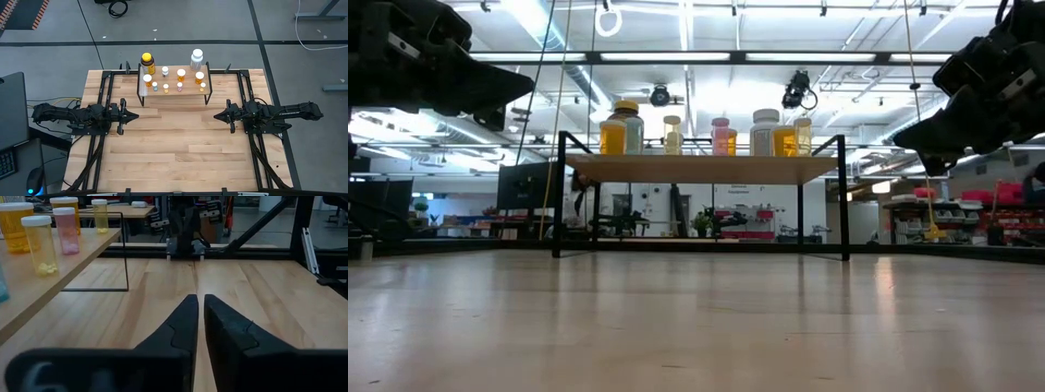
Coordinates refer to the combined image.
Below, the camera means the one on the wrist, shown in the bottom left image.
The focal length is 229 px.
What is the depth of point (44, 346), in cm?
35.7
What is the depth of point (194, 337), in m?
0.07
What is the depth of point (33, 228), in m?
0.23
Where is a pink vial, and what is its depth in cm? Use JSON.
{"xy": [66, 230], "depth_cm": 30.6}
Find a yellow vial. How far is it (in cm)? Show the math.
Position in the image: (40, 243)
Opposite edges: (35, 215), (44, 276)
Size in the image = √((44 - 35)² + (276 - 215)²) = 62 px
Physical size ≈ 6.5 cm
Distance = focal length × physical size / size in the image = 229 × 6.5 / 62 = 24.0 cm
